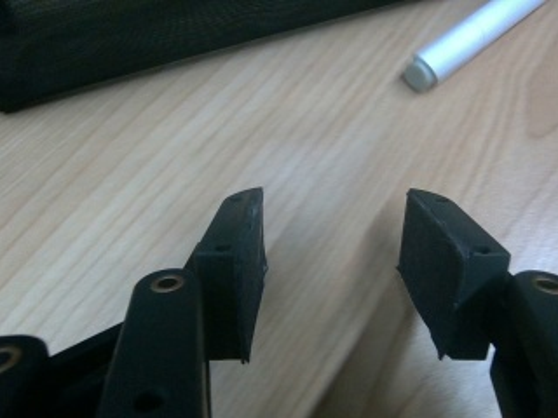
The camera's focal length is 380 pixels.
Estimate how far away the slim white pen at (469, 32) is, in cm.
13.8
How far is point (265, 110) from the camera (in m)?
0.134
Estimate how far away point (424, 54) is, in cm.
12.8
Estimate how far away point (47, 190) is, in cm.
12.4
